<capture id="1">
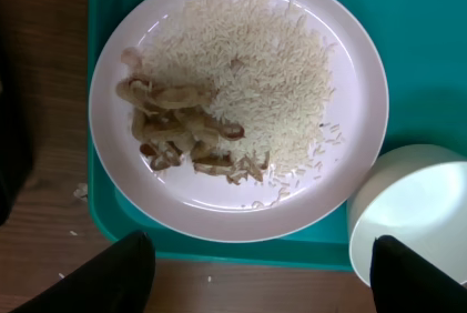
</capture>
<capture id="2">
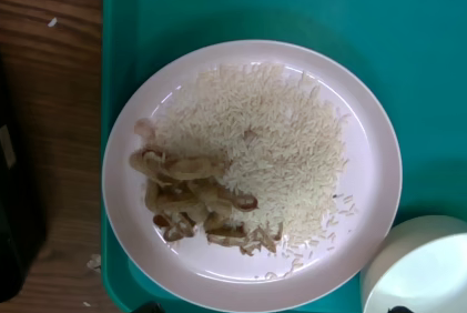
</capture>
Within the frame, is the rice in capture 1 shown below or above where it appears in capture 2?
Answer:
Above.
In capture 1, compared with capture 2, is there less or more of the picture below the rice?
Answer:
More.
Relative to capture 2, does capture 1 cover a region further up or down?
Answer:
Down.
